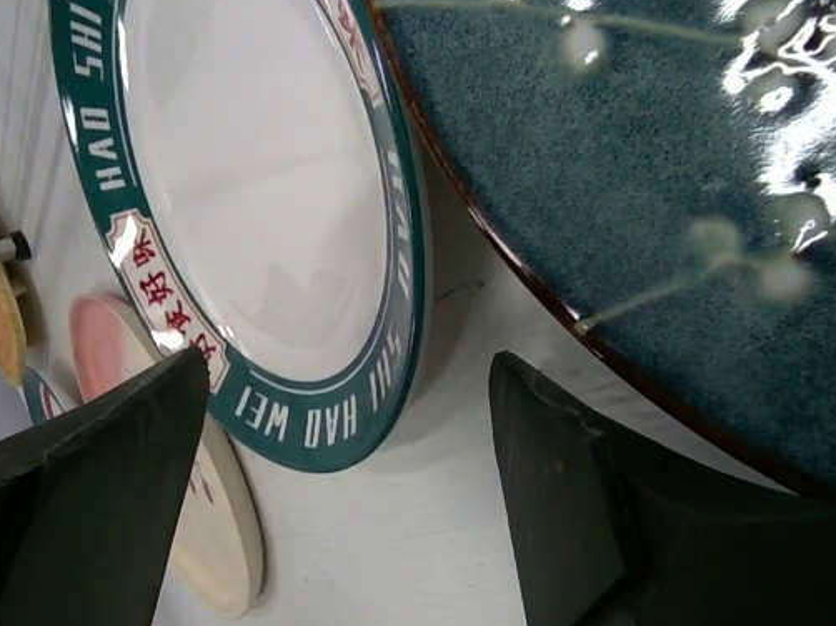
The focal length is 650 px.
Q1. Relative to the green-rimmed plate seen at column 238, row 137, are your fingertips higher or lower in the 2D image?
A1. lower

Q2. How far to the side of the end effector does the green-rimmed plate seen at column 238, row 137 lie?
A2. left: 4.0 centimeters

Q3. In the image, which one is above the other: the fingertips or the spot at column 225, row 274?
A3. the spot at column 225, row 274

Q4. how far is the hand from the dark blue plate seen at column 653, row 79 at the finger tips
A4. around 8.6 centimeters

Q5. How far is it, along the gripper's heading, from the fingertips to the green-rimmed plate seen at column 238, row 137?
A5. around 9.6 centimeters

